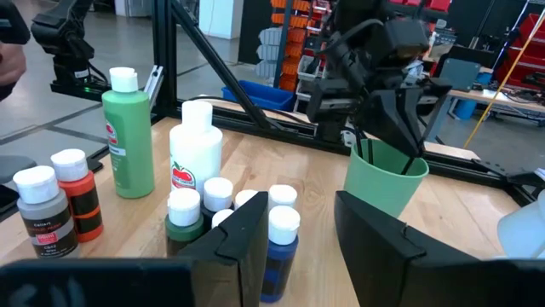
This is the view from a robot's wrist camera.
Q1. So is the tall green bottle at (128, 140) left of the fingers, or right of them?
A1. left

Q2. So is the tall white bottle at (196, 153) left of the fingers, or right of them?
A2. left

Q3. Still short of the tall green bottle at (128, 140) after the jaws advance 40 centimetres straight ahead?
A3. No

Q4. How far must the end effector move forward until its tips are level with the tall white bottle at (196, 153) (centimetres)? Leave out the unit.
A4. 14.0

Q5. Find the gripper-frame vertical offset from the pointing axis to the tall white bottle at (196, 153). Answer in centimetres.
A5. down 3.1

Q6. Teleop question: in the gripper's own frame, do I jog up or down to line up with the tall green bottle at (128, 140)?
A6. down

